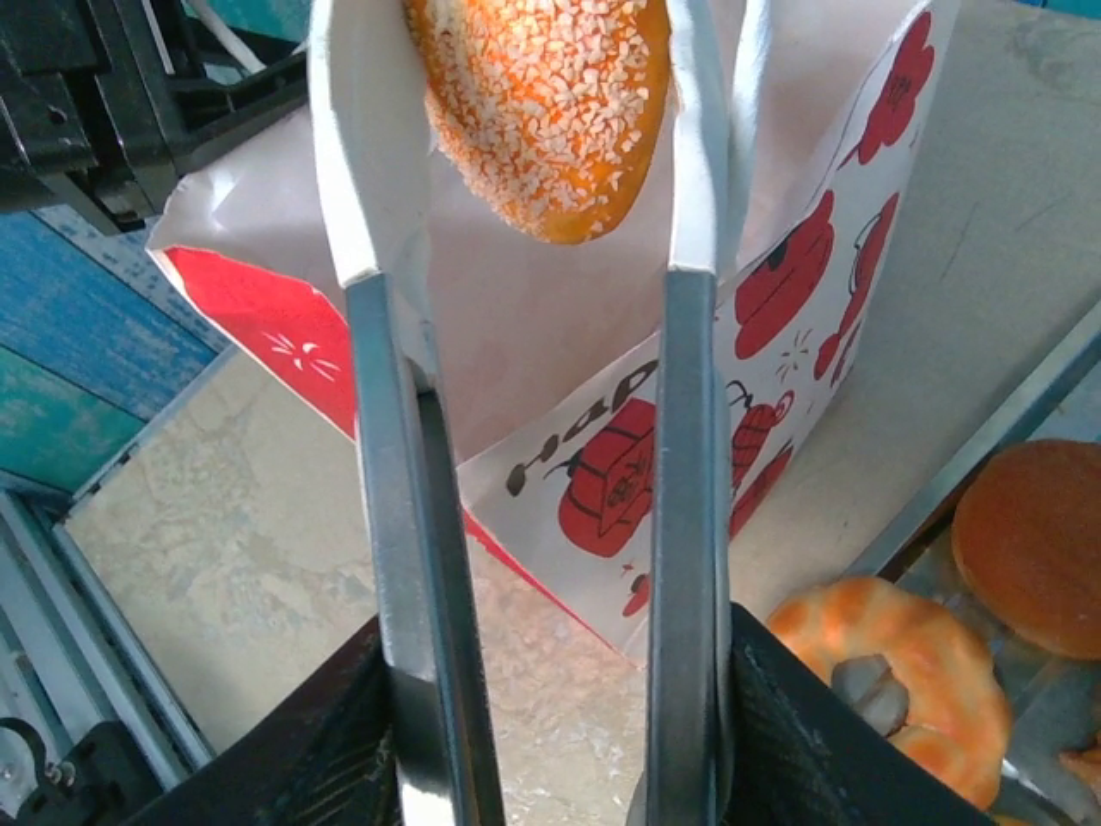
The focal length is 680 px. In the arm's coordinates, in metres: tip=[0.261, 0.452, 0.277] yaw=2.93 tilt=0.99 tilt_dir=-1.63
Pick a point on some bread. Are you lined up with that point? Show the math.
Bread: pixel (547, 90)
Going straight down, the gripper lands at: (692, 730)
Error right in the image: about 0.005 m, ignoring height (the point only appears left of the landing spot because of the viewpoint)
Error up in the image: about 0.083 m
Image right, in the arm's axes = (cos(yaw), sin(yaw)) = (cos(2.93), sin(2.93)) = (-0.978, 0.210)
Image up, in the arm's axes = (-sin(yaw), cos(yaw)) = (-0.210, -0.978)
Move = error right * image right + error up * image up = 0.005 * (-0.978, 0.210) + 0.083 * (-0.210, -0.978) = (-0.022, -0.080) m
New position = tip + move = (0.261, 0.452) + (-0.022, -0.080) = (0.239, 0.372) m
Distance to move = sqrt((-0.022)^2 + (-0.080)^2) = 0.083 m
Lined up (within 0.02 m)? 0.083 >= 0.02, so no
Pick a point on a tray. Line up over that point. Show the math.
Tray: pixel (1053, 692)
Going straight down, the gripper lands at: (692, 730)
Error right in the image: about 0.158 m
Error up in the image: about 0.013 m
Image right, in the arm's axes = (cos(yaw), sin(yaw)) = (cos(2.93), sin(2.93)) = (-0.978, 0.210)
Image up, in the arm's axes = (-sin(yaw), cos(yaw)) = (-0.210, -0.978)
Move = error right * image right + error up * image up = 0.158 * (-0.978, 0.210) + 0.013 * (-0.210, -0.978) = (-0.157, 0.020) m
New position = tip + move = (0.261, 0.452) + (-0.157, 0.020) = (0.104, 0.472) m
Distance to move = sqrt((-0.157)^2 + 0.020^2) = 0.158 m
Lined up to begin with (within 0.02 m)? 0.158 >= 0.02, so no
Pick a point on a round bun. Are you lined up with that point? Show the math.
Round bun: pixel (1026, 529)
Going straight down, the gripper lands at: (692, 730)
Error right in the image: about 0.151 m
Error up in the image: about 0.074 m
Image right, in the arm's axes = (cos(yaw), sin(yaw)) = (cos(2.93), sin(2.93)) = (-0.978, 0.210)
Image up, in the arm's axes = (-sin(yaw), cos(yaw)) = (-0.210, -0.978)
Move = error right * image right + error up * image up = 0.151 * (-0.978, 0.210) + 0.074 * (-0.210, -0.978) = (-0.163, -0.041) m
New position = tip + move = (0.261, 0.452) + (-0.163, -0.041) = (0.098, 0.411) m
Distance to move = sqrt((-0.163)^2 + (-0.041)^2) = 0.168 m
Lined up (within 0.02 m)? 0.168 >= 0.02, so no
